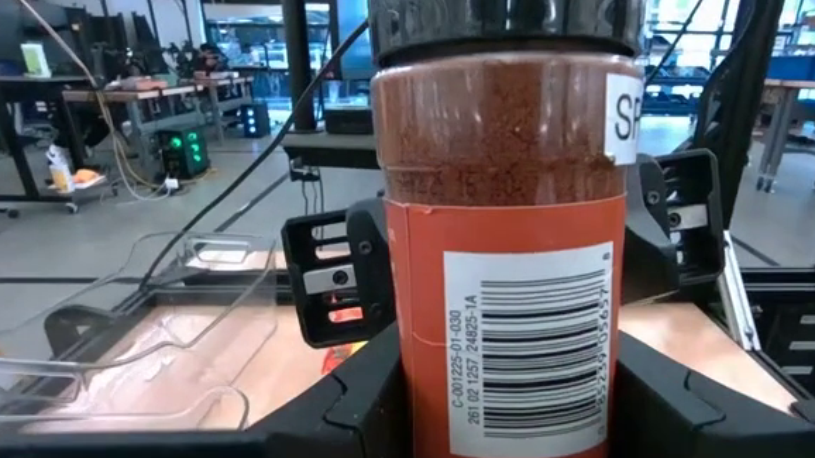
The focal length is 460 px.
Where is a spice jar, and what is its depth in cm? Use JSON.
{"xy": [508, 81], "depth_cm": 6.0}
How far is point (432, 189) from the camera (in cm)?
6.6
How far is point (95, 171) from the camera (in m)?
3.733
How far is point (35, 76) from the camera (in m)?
3.316
